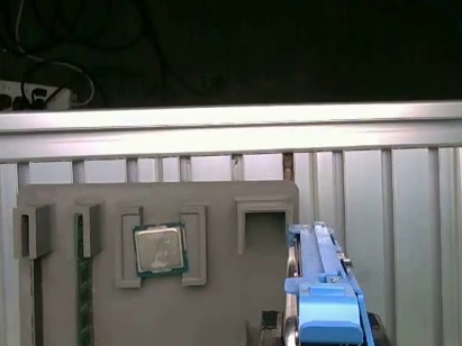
A person stands in front of the camera, facing it. Which of their hands, right or left, is nearer to the memory stick @ column 82, row 300?
Right

Which way, left or right in the image, would the memory stick @ column 82, row 300 be shoved if the processor chip @ column 161, row 247 were pushed straight into it?
Left

